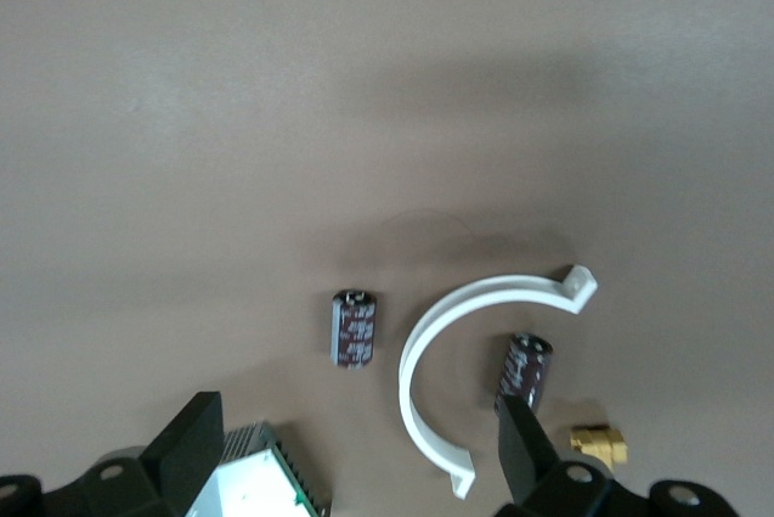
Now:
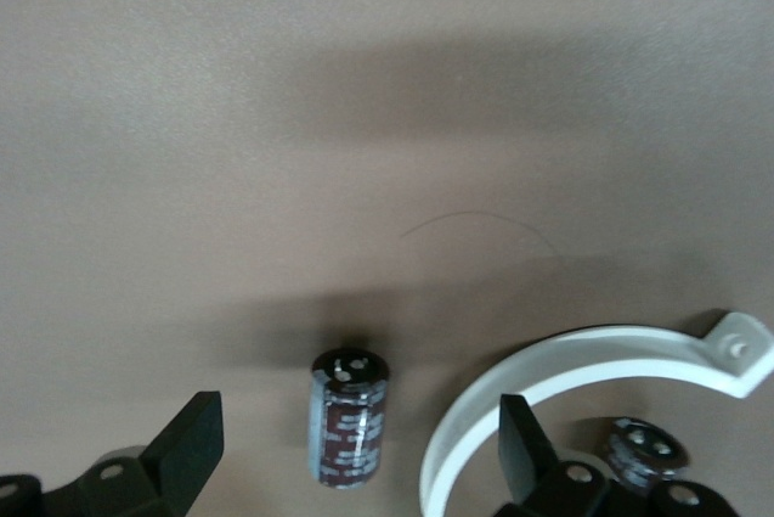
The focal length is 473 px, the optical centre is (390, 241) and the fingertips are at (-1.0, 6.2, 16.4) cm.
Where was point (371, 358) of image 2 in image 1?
[366, 294]
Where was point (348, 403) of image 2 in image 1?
[353, 316]
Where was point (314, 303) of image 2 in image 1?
[333, 262]
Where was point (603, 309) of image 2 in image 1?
[501, 265]
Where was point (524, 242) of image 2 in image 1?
[453, 226]
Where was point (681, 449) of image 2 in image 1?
[548, 346]
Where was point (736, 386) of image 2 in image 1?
[573, 306]
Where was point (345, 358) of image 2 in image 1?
[352, 294]
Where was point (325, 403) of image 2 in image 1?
[340, 315]
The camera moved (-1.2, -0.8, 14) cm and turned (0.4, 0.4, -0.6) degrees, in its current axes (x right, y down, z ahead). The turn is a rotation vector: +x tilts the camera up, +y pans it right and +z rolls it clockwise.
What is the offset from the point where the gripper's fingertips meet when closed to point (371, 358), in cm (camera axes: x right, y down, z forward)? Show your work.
Same point in image 1: (366, 294)
Lens distortion: small
Corrected for the turn = (366, 294) rotated by (-0.4, -0.4, 0.6) degrees = (362, 297)
Parallax in y = 297 - 358 = -61 px
Pixels from centre = 297 - 241 = 56 px
Depth = (focal length * move down - pixels from centre * move ahead) / parallax = (473 * (-0.8) - 56 * 14) / (-61) = (-378.4 - 784) / (-61) = -1162.4 / (-61) = 19.1 cm
Right of the camera = (x - centre x) * depth / focal length = (371 - 390) * 19.1 / 473 = -0.8 cm
Down from the camera = (y - centre y) * depth / focal length = (358 - 241) * 19.1 / 473 = 4.7 cm
Offset = (right, down, depth) - fingertips = (-0.8, 4.7, 19.1) - (-1.0, 6.2, 16.4) = (0.2, -1.5, 2.7) cm
Between the fingers? no
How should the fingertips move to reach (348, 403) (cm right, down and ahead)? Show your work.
Same point in image 1: (353, 316)
Lens distortion: small
Corrected for the turn = (353, 316) rotated by (-0.4, -0.4, 0.6) degrees = (349, 319)
Parallax in y = 319 - 403 = -84 px
Pixels from centre = 319 - 241 = 78 px
Depth = (focal length * move down - pixels from centre * move ahead) / parallax = (473 * (-0.8) - 78 * 14) / (-84) = (-378.4 - 1092) / (-84) = -1470.4 / (-84) = 17.5 cm
Right of the camera = (x - centre x) * depth / focal length = (348 - 390) * 17.5 / 473 = -1.6 cm
Down from the camera = (y - centre y) * depth / focal length = (403 - 241) * 17.5 / 473 = 6.0 cm
Offset = (right, down, depth) - fingertips = (-1.6, 6.0, 17.5) - (-1.0, 6.2, 16.4) = (-0.6, -0.2, 1.1) cm
Between the fingers? maybe
